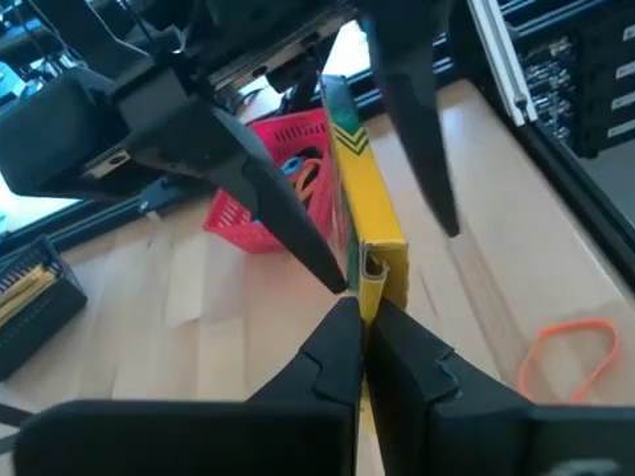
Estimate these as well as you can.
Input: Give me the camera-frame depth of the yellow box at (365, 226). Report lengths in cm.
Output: Roughly 9.8 cm.
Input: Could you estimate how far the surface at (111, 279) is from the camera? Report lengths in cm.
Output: Estimated at 50.5 cm.
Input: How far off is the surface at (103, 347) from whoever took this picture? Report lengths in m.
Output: Looks like 0.440 m.
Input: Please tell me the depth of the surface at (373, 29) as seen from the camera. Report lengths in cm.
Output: Looks like 12.2 cm.
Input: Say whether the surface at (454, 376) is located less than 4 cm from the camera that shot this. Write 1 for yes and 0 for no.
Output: 0
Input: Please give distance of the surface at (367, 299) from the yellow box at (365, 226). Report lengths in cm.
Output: I get 1.7 cm.
